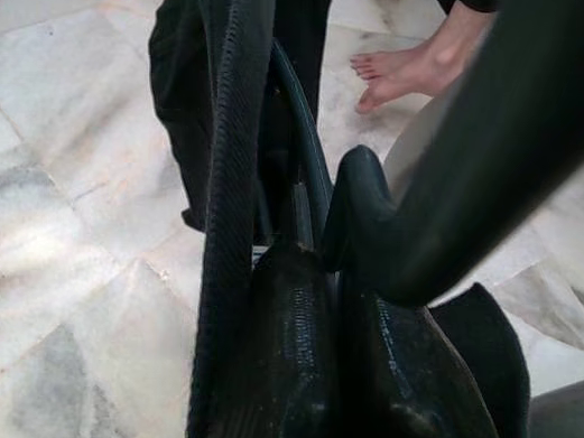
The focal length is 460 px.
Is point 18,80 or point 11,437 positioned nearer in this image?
point 11,437

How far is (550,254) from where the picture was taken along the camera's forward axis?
987 millimetres

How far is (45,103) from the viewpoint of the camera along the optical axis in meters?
0.989

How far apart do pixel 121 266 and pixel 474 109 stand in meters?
0.856

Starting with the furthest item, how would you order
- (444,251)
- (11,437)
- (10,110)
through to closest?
(10,110), (11,437), (444,251)

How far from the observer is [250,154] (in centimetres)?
9.1

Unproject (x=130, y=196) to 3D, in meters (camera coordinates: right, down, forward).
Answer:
(-0.322, -0.044, 0.904)

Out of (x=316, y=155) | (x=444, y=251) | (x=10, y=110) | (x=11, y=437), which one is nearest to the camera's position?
(x=444, y=251)

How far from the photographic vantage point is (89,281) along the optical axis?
0.823 m

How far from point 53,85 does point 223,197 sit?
3.621ft

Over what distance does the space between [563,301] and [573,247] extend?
137 mm

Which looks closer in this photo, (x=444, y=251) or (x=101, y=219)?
(x=444, y=251)

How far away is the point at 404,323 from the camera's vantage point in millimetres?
67

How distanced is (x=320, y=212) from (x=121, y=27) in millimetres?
1180

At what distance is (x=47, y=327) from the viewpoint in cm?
78.3

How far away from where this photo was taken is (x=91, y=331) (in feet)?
2.575

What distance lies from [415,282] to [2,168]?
104.3 cm

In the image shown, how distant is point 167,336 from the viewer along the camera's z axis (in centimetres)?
78.8

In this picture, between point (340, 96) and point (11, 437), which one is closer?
point (11, 437)

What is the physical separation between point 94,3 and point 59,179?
507mm

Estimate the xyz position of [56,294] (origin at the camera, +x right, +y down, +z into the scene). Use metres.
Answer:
(-0.424, 0.136, 0.809)

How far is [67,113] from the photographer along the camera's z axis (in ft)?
3.220

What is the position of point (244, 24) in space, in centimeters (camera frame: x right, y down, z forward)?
(-1.1, -4.4, 10.3)
